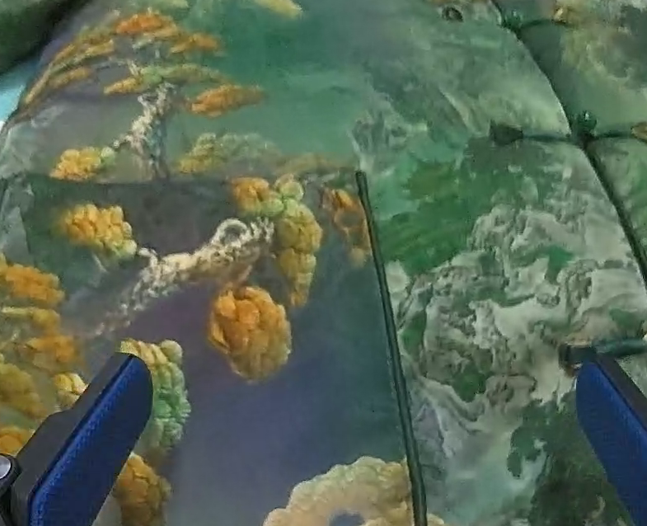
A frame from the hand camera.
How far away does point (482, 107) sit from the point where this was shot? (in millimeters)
218 millimeters
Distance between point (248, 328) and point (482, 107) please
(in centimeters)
14.4 centimeters
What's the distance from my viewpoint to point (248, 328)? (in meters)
0.165 meters
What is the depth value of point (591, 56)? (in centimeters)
25.8 centimeters
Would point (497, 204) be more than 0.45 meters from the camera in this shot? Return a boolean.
False
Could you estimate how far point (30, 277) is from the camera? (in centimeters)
16.9 centimeters
